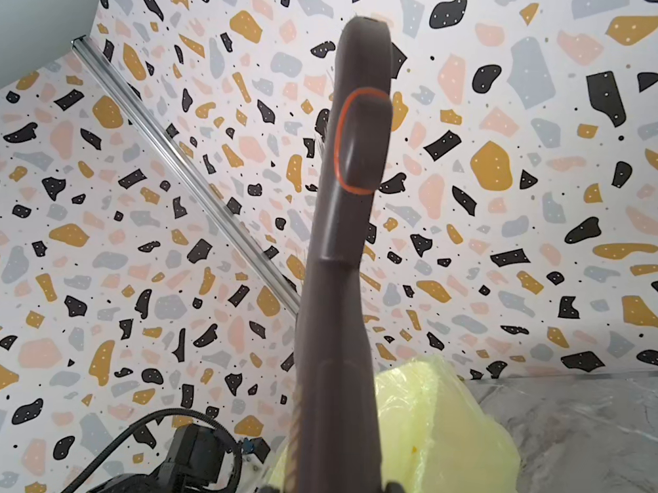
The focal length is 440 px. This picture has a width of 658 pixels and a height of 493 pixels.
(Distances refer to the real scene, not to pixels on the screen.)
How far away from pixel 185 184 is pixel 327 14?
516mm

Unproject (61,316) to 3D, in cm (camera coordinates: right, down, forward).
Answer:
(-48.2, 11.9, 79.7)

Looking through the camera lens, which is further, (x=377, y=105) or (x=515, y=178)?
(x=515, y=178)

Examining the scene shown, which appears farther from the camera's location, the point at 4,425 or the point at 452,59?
the point at 4,425

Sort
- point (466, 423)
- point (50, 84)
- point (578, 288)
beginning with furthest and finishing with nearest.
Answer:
point (50, 84) → point (578, 288) → point (466, 423)

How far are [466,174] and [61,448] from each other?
777mm

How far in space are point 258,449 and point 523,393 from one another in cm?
42.9

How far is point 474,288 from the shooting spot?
2.321 feet

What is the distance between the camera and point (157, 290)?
89.4 centimetres

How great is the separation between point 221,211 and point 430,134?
535 millimetres

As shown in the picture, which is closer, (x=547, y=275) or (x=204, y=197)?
(x=547, y=275)

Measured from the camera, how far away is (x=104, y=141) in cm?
90.4

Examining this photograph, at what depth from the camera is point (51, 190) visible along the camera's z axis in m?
0.838

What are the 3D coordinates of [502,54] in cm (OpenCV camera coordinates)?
(19.2, -19.8, 49.2)

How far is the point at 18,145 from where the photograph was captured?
826mm

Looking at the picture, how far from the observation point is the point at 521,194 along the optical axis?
57.2 cm

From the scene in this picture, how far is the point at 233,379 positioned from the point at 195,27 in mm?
630

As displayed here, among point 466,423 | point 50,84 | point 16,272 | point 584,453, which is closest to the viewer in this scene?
point 466,423

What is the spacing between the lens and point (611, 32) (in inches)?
16.75

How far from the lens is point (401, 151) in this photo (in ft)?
2.102

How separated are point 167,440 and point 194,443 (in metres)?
0.312

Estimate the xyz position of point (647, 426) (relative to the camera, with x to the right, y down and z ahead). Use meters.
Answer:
(0.382, 0.202, 0.524)

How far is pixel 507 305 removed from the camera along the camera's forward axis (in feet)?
2.258
